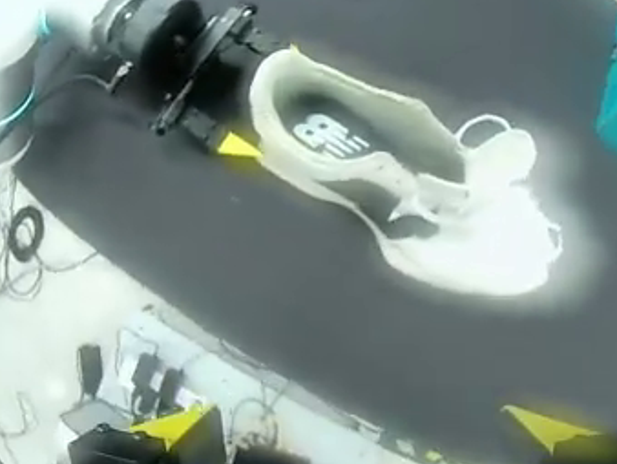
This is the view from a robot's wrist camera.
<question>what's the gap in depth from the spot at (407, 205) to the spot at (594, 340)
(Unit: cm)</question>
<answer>4.1 cm farther.</answer>
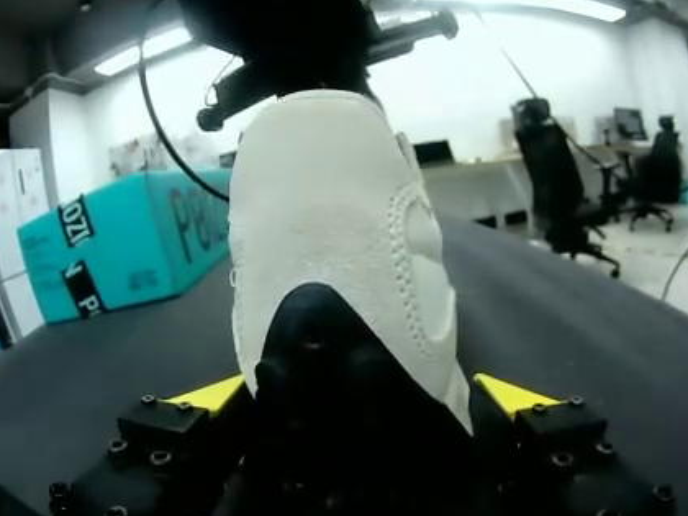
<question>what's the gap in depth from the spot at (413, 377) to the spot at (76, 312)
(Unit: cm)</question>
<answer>30.6 cm farther.</answer>
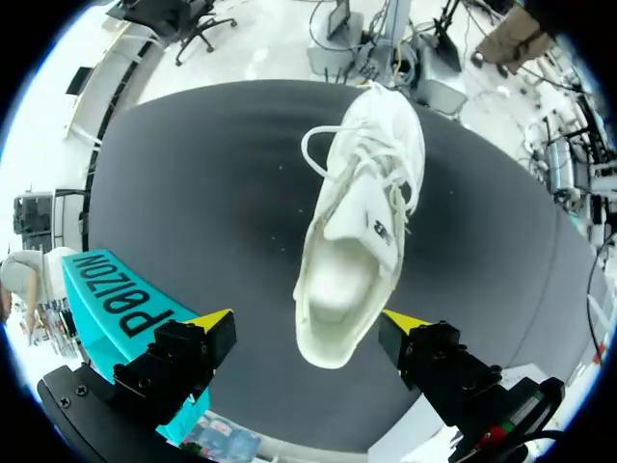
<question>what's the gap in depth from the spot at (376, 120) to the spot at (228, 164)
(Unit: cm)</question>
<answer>10.1 cm farther.</answer>
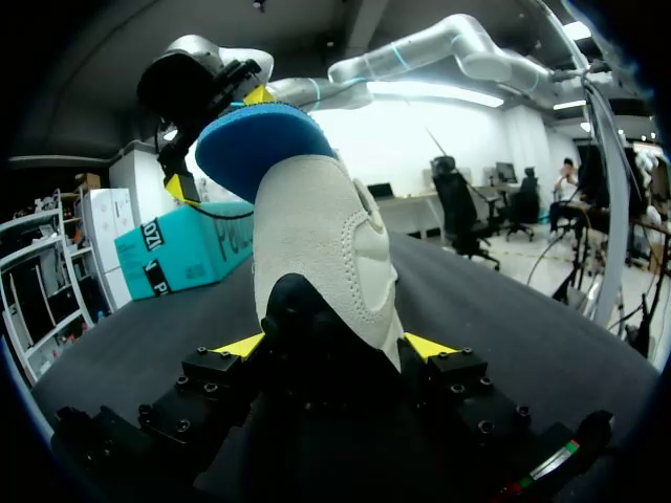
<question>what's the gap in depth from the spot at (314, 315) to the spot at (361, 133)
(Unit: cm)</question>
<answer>285.8 cm farther.</answer>
